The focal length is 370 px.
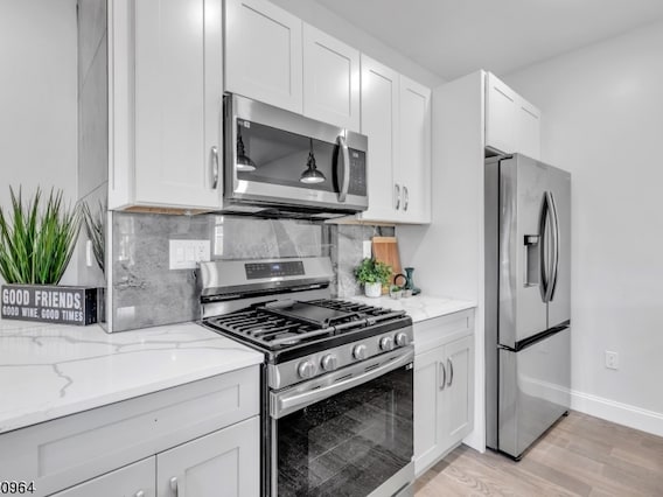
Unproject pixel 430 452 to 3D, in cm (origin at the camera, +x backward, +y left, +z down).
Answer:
(-191, -52, 107)

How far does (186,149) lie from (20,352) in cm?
87

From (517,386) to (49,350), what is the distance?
2255mm

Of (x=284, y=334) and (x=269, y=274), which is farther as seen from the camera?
(x=269, y=274)

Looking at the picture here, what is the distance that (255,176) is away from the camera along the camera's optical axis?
1.54 meters

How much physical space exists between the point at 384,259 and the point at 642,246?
69.9 inches

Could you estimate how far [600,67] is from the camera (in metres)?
2.67

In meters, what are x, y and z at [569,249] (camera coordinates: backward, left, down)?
(-2.73, -1.81, 0.00)

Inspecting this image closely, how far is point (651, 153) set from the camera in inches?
95.8

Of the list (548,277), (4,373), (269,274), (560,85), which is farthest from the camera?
(560,85)

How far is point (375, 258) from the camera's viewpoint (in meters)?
2.60

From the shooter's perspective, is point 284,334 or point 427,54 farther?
point 427,54

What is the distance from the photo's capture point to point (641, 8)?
90.5 inches

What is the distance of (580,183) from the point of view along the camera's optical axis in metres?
2.75

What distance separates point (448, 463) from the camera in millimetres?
2113

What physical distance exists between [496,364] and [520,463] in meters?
0.56

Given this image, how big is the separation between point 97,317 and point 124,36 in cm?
113

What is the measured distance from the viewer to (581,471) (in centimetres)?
201

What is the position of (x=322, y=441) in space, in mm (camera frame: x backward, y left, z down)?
(-1361, 30, 712)

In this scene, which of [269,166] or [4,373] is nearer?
[4,373]

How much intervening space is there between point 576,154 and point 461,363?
191cm

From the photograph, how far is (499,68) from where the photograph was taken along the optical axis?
312 centimetres

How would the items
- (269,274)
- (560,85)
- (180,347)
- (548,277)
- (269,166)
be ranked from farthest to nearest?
(560,85) > (548,277) > (269,274) > (269,166) > (180,347)
